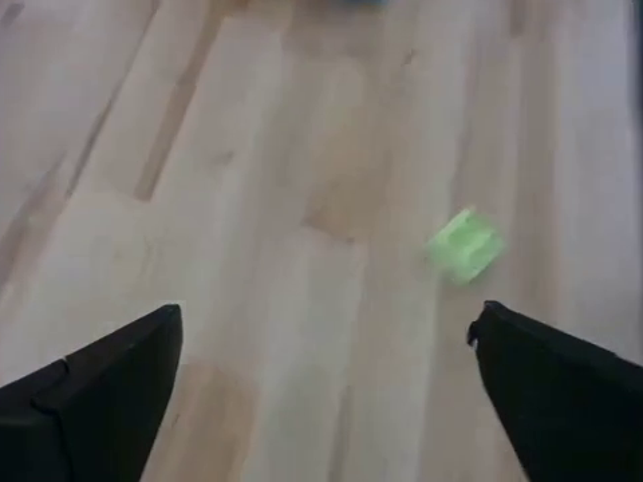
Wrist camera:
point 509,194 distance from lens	30.0 centimetres
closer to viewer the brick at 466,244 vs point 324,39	the brick at 466,244
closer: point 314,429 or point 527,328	point 527,328
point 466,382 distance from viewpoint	25.0 centimetres
